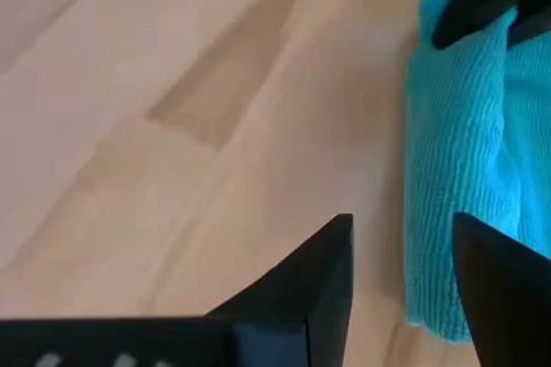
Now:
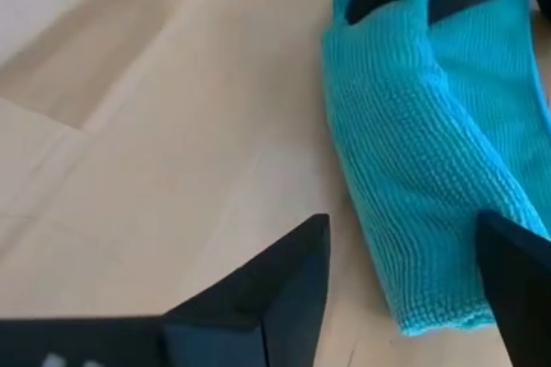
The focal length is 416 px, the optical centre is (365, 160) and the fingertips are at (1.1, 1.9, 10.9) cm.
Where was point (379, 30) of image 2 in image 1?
[460, 57]
